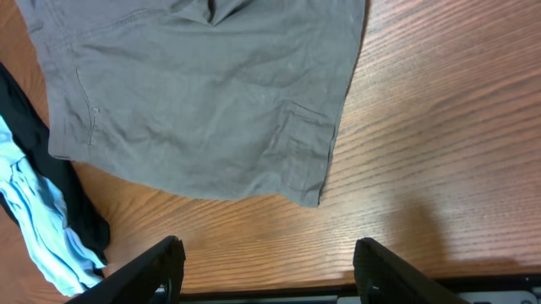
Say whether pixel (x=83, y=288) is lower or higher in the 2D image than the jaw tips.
Lower
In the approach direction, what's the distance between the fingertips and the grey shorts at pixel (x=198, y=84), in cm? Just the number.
30.3
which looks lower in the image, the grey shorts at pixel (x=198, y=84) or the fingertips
The fingertips
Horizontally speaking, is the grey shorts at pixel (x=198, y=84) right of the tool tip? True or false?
False
